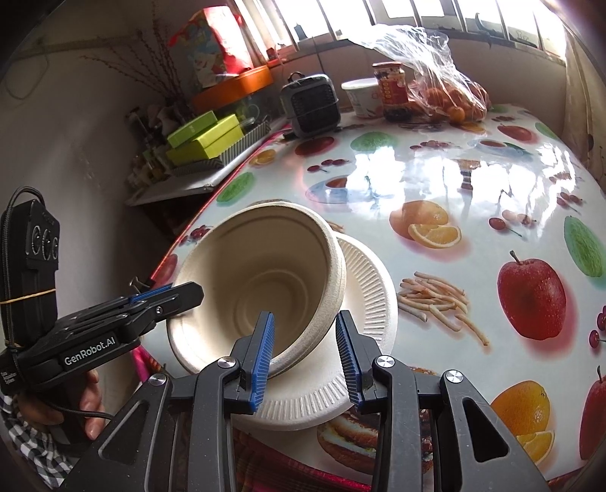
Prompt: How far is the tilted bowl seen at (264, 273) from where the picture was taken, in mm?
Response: 190 millimeters

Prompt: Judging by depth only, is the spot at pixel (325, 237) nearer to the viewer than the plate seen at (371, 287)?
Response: Yes

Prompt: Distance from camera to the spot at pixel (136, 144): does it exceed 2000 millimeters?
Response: No

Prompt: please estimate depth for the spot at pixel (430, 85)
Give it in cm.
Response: 33.4 centimeters

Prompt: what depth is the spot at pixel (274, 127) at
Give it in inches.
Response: 26.6 inches

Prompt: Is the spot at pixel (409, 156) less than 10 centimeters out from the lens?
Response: No

